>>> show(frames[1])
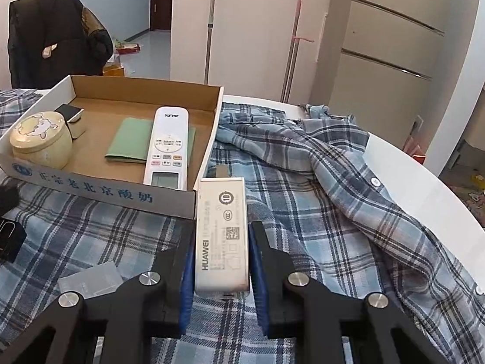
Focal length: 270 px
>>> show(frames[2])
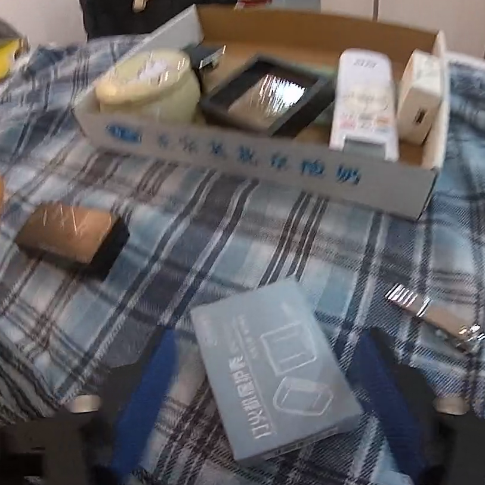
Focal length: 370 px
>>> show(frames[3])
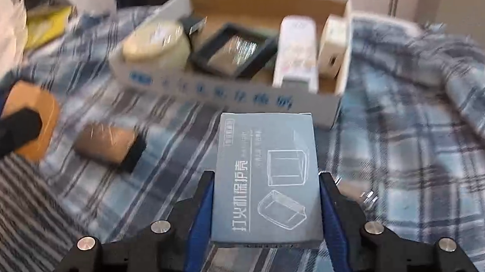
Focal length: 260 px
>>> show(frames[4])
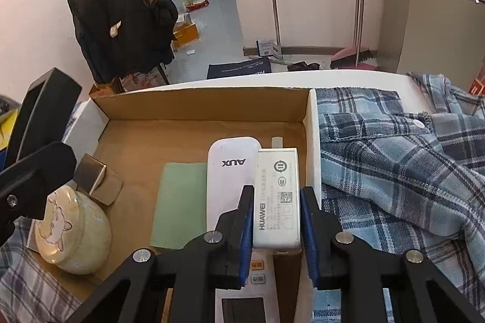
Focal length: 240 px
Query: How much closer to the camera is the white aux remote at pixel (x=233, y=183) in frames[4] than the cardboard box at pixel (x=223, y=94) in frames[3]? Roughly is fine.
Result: 67 millimeters
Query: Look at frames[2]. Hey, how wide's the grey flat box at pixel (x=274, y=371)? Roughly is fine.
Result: approximately 46 millimeters
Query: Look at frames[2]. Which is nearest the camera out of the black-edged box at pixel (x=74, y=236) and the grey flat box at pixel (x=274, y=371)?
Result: the grey flat box
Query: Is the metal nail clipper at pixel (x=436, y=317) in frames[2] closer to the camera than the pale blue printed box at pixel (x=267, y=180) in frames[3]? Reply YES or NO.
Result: NO
